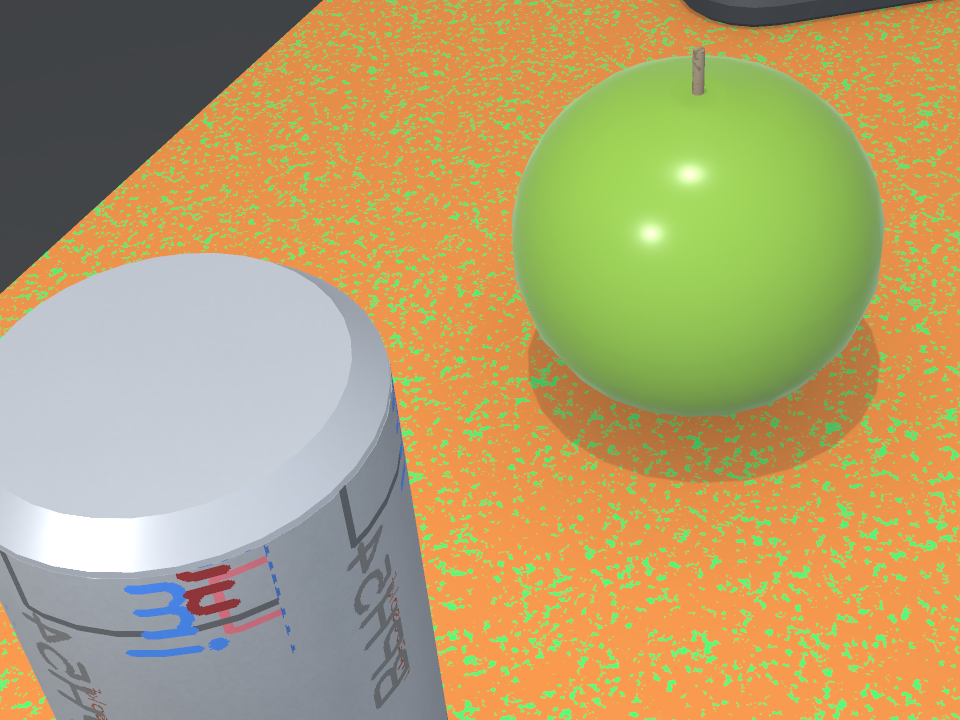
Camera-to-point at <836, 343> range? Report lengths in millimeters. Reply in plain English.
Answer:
The estimated depth of the point at <836, 343> from the camera is 321 mm.
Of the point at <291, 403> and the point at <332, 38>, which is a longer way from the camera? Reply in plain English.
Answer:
Out of the point at <291, 403> and the point at <332, 38>, the one further from the camera is the point at <332, 38>.
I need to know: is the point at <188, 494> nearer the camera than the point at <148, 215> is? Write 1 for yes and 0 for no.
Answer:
1
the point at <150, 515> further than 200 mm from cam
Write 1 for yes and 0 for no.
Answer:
0
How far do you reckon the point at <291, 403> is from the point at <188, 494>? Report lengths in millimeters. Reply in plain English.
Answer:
The point at <291, 403> and the point at <188, 494> sit about 16 mm from each other.
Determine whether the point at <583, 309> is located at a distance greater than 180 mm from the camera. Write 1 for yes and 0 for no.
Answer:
1
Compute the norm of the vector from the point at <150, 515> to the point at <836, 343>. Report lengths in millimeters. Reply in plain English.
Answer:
Measured in 3D, the distance from the point at <150, 515> to the point at <836, 343> is 198 mm.
